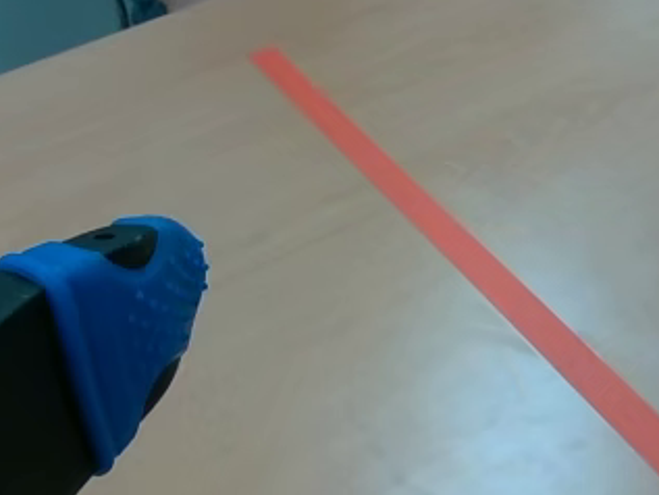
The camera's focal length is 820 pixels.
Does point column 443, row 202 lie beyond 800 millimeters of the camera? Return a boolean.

False

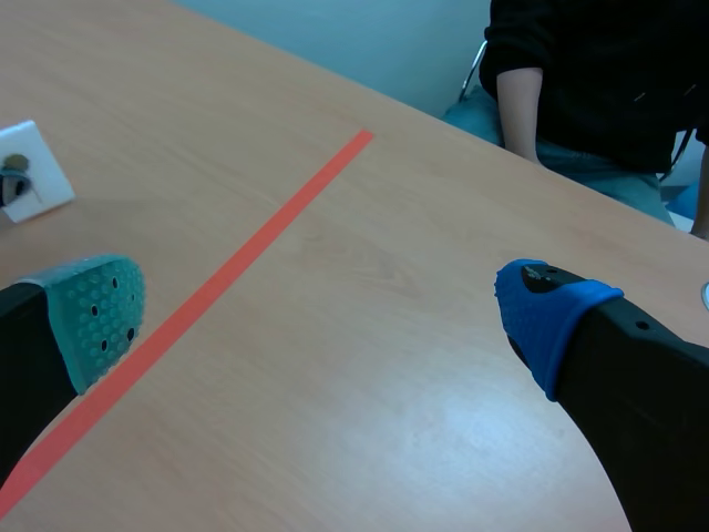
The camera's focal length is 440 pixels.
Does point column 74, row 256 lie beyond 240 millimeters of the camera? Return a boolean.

True

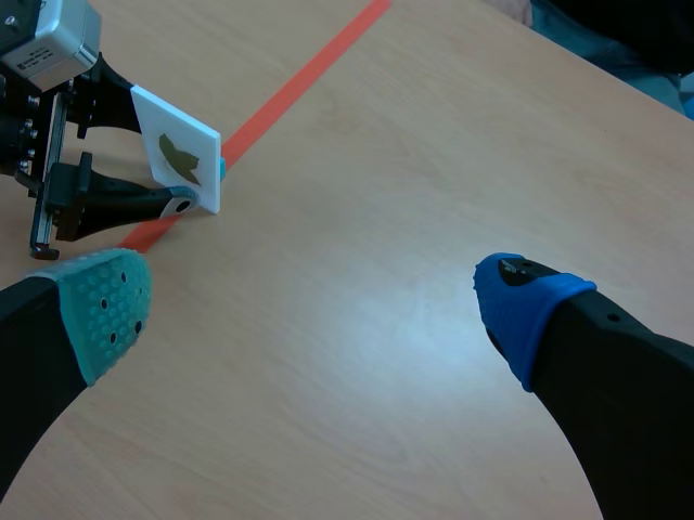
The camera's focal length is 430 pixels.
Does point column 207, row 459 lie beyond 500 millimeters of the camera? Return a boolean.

False

